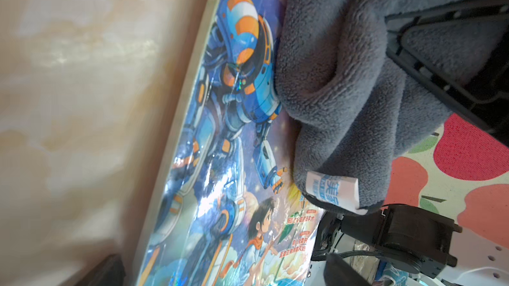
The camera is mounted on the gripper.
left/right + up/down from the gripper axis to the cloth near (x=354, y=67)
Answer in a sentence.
Move the gripper 0.066 m right and 0.069 m up.

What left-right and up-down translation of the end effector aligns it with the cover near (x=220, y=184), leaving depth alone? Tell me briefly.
Roughly 0.002 m left and 0.018 m up.

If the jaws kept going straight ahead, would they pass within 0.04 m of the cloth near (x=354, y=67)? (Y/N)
N

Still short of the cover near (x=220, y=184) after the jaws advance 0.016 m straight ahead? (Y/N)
Y

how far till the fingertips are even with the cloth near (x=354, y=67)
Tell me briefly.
Around 0.051 m to go.

